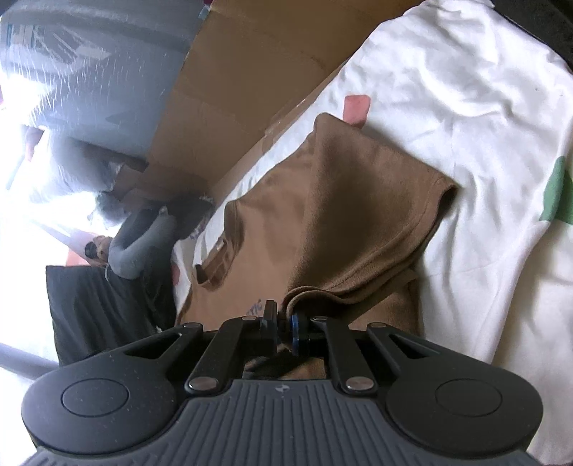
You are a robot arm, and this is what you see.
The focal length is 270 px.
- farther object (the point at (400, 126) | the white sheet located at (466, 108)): the point at (400, 126)
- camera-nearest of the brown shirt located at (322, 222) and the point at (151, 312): the brown shirt located at (322, 222)
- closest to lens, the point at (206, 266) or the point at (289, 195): the point at (289, 195)
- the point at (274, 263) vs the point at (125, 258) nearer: the point at (274, 263)
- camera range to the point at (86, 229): 79.4 cm
